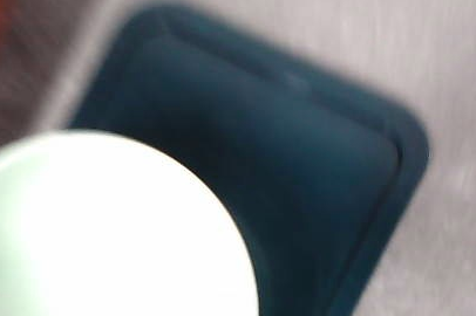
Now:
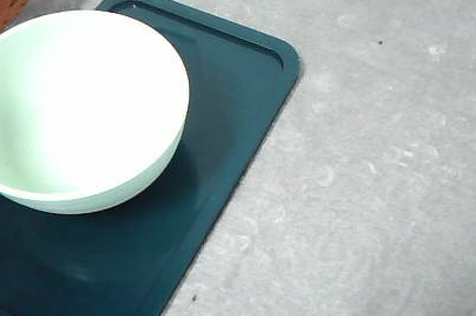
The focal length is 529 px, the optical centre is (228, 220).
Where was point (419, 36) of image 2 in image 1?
out of view
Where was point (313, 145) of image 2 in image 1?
[441, 299]
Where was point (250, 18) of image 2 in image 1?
[348, 48]
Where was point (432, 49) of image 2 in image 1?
out of view
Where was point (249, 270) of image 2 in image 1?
out of view
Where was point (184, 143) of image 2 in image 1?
hidden
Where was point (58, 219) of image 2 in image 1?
out of view
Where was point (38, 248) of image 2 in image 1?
out of view
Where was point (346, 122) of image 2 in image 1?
out of view
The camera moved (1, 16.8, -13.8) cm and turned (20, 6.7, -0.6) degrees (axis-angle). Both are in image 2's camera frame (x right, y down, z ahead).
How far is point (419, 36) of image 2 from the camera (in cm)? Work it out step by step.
In image 1: out of view, so can't triangulate
Depth ≈ 40.2 cm
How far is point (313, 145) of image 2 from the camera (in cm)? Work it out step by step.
In image 1: (441, 299)
Lens distortion: small
Corrected for the turn = (441, 299) rotated by (-20, -6.7, 0.6) degrees = (391, 501)
Disparity in y = 501 − 145 = 356 px
Pixels from centre = 501 − 220 = 281 px
Depth = (focal length × move down − pixels from centre × move ahead) / disparity = (529 × 16.8 − 281 × (-13.8)) / 356 = (8887.2 − (-3877.8)) / 356 = 12765 / 356 = 35.9 cm
